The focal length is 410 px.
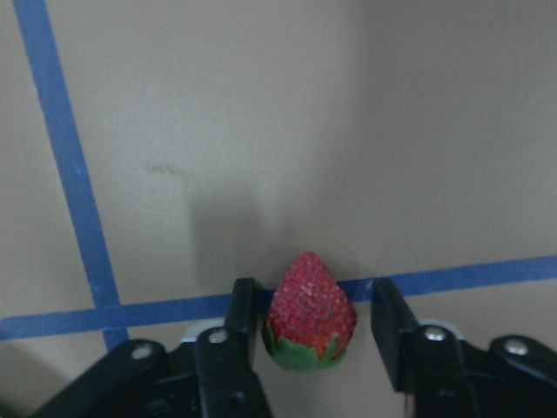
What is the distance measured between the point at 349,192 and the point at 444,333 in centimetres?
5.4

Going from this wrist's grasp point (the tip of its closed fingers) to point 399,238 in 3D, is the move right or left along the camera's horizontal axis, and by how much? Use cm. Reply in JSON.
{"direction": "right", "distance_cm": 3.0}

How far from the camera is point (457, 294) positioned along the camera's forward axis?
0.156 m

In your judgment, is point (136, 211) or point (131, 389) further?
point (136, 211)

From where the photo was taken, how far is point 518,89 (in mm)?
133

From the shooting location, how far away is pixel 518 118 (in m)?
0.136

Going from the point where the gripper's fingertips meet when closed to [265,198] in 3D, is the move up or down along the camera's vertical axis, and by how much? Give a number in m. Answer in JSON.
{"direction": "up", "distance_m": 0.042}

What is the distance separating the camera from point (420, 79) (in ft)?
0.430

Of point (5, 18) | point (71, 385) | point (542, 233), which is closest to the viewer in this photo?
point (71, 385)

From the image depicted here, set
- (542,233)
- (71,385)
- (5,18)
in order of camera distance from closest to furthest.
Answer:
1. (71,385)
2. (5,18)
3. (542,233)

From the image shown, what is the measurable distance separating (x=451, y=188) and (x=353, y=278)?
0.155 ft

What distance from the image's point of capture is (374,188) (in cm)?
14.2

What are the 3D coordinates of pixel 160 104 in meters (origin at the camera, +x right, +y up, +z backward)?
(-0.040, 0.033, -0.131)

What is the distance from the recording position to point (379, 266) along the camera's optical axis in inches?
5.94

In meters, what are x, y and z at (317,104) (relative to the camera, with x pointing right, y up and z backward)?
(0.010, 0.033, -0.132)

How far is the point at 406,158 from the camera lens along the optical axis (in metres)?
0.139

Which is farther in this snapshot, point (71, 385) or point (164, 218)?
point (164, 218)

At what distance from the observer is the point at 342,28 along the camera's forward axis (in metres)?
0.126

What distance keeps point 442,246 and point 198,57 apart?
0.107 meters

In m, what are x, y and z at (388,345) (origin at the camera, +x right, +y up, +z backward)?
(0.035, -0.046, -0.137)

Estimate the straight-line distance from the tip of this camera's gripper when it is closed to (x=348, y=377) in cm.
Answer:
3.4

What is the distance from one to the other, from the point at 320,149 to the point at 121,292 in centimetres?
9.0

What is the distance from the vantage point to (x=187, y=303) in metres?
0.153

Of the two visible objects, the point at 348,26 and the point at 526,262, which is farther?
the point at 526,262

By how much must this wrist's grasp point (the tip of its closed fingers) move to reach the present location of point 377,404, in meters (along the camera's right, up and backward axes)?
(0.027, -0.044, -0.011)

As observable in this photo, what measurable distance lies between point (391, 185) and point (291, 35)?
0.060 meters
